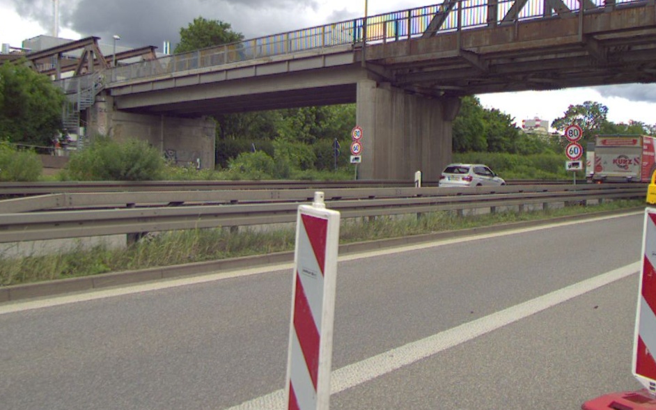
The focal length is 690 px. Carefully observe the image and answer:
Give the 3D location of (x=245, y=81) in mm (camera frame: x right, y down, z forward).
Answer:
(-4739, -6755, 38643)

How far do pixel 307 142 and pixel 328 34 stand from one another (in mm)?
32197

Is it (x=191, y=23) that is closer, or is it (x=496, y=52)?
(x=496, y=52)

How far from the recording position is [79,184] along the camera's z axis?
63.8 ft

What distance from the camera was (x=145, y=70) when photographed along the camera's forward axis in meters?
44.0

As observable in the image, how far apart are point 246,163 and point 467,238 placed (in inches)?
521

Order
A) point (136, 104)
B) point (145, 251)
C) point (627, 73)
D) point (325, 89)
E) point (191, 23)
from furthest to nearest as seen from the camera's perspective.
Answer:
point (191, 23)
point (136, 104)
point (325, 89)
point (627, 73)
point (145, 251)

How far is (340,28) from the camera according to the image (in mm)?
34432

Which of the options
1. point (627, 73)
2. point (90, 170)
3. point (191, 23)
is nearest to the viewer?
point (90, 170)

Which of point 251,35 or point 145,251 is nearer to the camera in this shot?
point 145,251

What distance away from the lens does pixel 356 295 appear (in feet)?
25.8

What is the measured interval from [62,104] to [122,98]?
6.57m

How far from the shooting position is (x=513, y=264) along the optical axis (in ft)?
35.3

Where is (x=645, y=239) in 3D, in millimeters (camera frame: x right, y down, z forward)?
(2000, 209, 4476)

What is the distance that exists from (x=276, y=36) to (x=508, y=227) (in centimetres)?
2211

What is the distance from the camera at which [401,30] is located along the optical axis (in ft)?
98.5

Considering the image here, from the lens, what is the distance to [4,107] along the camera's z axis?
47.4 m

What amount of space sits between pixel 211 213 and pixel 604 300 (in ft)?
17.7

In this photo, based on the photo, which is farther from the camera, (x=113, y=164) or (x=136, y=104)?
(x=136, y=104)

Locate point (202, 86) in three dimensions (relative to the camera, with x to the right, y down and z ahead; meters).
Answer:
(-7.77, -6.99, 41.48)

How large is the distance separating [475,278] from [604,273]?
6.93 feet

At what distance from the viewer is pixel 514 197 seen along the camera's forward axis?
771 inches

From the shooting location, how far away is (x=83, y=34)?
179 feet
